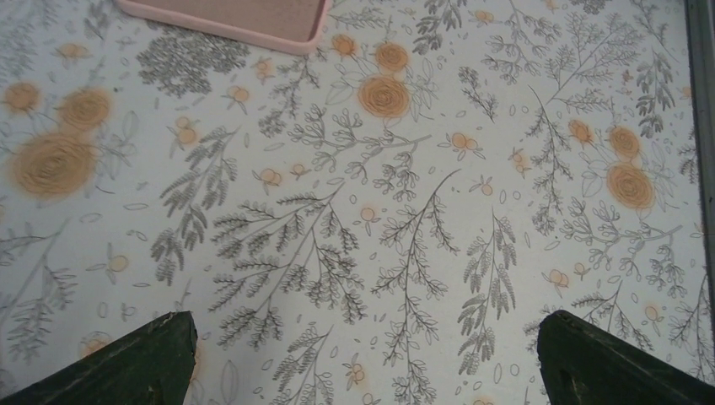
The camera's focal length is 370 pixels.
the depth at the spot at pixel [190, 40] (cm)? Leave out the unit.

26.9

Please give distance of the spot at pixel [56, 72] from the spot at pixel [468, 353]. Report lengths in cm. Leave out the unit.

32.3

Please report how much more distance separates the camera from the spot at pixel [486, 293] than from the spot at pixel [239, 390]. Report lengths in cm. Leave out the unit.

4.0

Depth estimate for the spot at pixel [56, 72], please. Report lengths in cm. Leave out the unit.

24.3

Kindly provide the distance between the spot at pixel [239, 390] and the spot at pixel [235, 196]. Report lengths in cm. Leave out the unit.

11.1

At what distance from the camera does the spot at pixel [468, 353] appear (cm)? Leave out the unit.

21.7

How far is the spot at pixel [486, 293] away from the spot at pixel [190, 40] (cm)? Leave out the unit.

27.6

